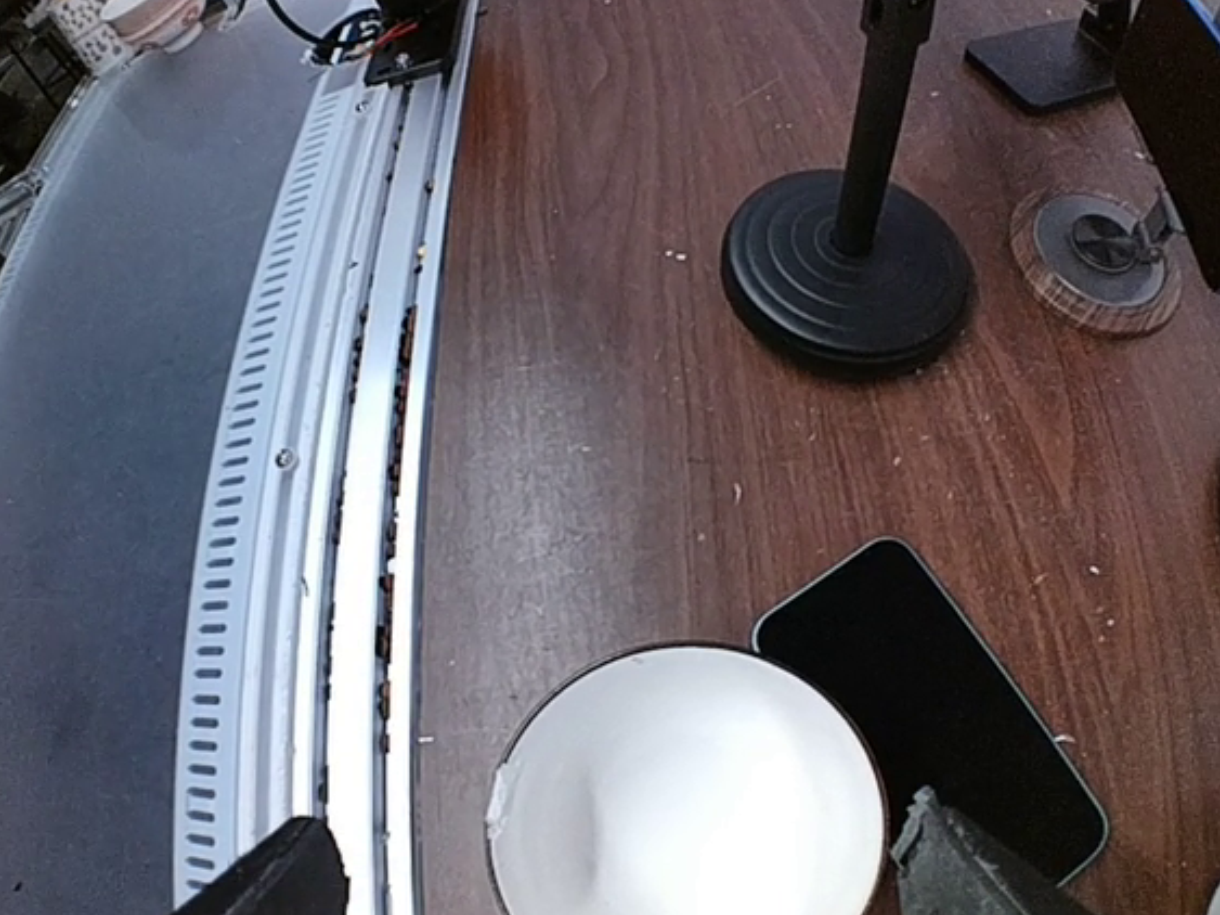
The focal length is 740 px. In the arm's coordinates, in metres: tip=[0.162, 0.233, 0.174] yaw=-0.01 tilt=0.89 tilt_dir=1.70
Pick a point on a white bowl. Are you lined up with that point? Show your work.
White bowl: at (683, 827)
Going straight down, the gripper lands at: (690, 834)
Gap right in the image ~ -0.001 m
Gap up in the image ~ 0.002 m
Image right, in the arm's axes = (cos(yaw), sin(yaw)) = (cos(-0.01), sin(-0.01)) = (1.000, -0.010)
Image up, in the arm's axes = (-sin(yaw), cos(yaw)) = (0.010, 1.000)
Move = gap right * image right + gap up * image up = -0.001 * (1.000, -0.010) + 0.002 * (0.010, 1.000) = (-0.001, 0.002) m
Goal = tip + move = (0.162, 0.233) + (-0.001, 0.002) = (0.161, 0.235) m
Distance to move = sqrt((-0.001)**2 + 0.002**2) = 0.002 m
Lined up (within 0.02 m)? 0.002 < 0.02, so yes
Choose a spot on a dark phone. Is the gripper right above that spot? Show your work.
Dark phone: at (1214, 133)
Going straight down, the gripper lands at: (690, 834)
Gap right in the image ~ 0.227 m
Gap up in the image ~ 0.206 m
Image right, in the arm's axes = (cos(yaw), sin(yaw)) = (cos(-0.01), sin(-0.01)) = (1.000, -0.010)
Image up, in the arm's axes = (-sin(yaw), cos(yaw)) = (0.010, 1.000)
Move = gap right * image right + gap up * image up = 0.227 * (1.000, -0.010) + 0.206 * (0.010, 1.000) = (0.229, 0.204) m
Goal = tip + move = (0.162, 0.233) + (0.229, 0.204) = (0.391, 0.437) m
Distance to move = sqrt(0.229**2 + 0.204**2) = 0.307 m
Lined up (within 0.02 m)? 0.307 >= 0.02, so no
